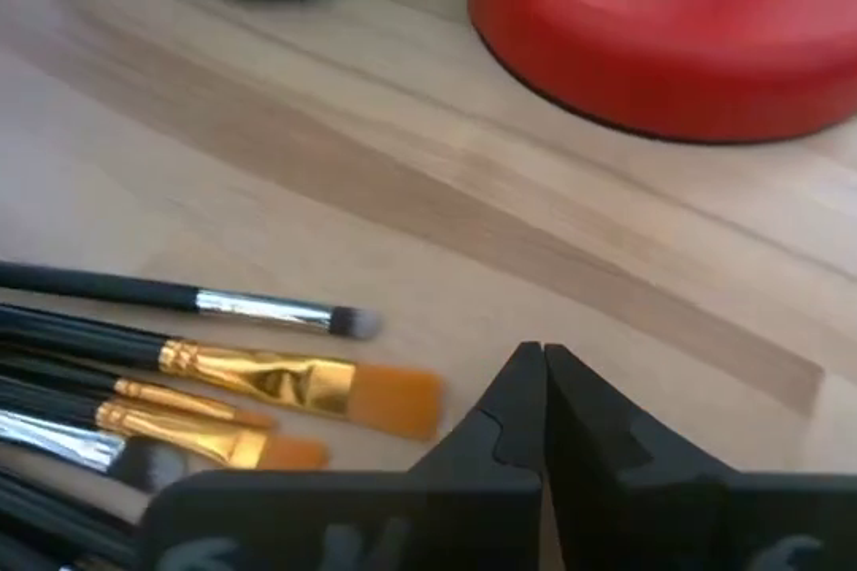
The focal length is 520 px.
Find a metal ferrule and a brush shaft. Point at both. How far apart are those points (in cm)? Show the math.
Metal ferrule: pixel (219, 302), depth: about 11.8 cm
Brush shaft: pixel (43, 330), depth: about 11.4 cm
Difference in the image plane: about 3.8 cm
Depth difference = 11.8 - 11.4 = 0.4 cm
Straight-line distance = sqrt(difference in the image plane^2 + depth difference^2) = sqrt(3.8^2 + 0.4^2) = 3.8 cm
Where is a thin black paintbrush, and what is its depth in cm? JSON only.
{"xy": [349, 322], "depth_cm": 11.5}
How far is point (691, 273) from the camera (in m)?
0.123
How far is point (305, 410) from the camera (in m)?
0.107
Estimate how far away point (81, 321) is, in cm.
11.5
